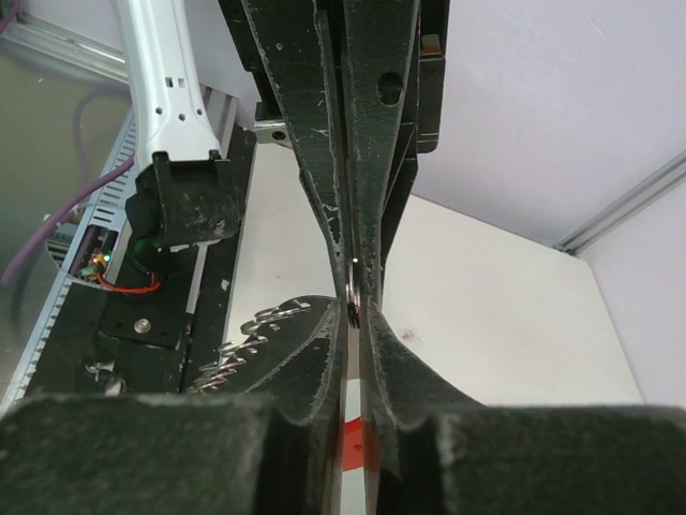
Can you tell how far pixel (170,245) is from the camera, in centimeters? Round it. ~39 centimeters
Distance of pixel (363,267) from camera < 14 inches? yes
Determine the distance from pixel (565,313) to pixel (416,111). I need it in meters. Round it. ~0.73 meters
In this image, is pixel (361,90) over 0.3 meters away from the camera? no
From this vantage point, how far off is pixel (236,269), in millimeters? ~540 millimeters
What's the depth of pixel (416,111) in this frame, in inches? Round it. ~7 inches
